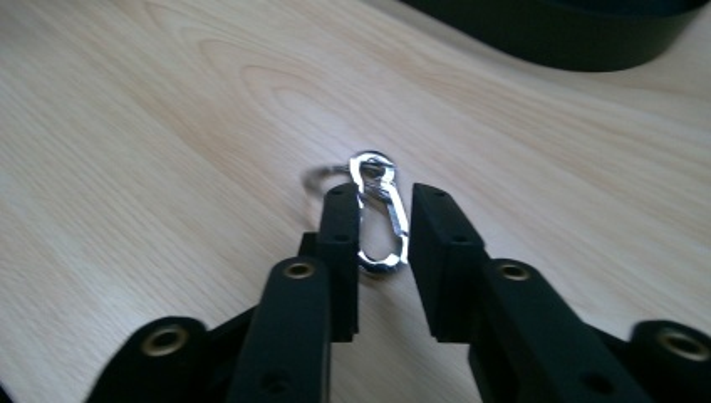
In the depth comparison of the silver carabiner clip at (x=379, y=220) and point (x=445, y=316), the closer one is point (x=445, y=316).
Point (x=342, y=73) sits 17.3 centimetres from the camera.
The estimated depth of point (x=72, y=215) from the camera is 13.2 centimetres.
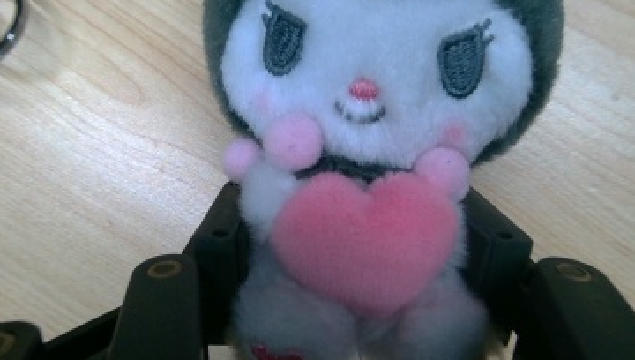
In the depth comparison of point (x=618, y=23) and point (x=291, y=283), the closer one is point (x=291, y=283).
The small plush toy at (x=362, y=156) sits 7.0 centimetres from the camera.
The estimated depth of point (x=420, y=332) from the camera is 6.8 centimetres.
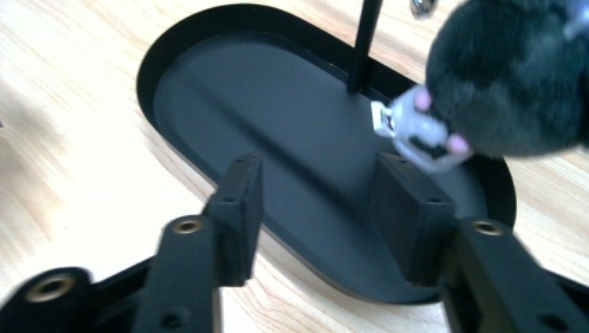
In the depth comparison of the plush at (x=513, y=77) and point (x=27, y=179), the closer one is the plush at (x=513, y=77).
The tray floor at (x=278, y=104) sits 25.7 centimetres from the camera.
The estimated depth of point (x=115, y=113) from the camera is 25.7 centimetres.
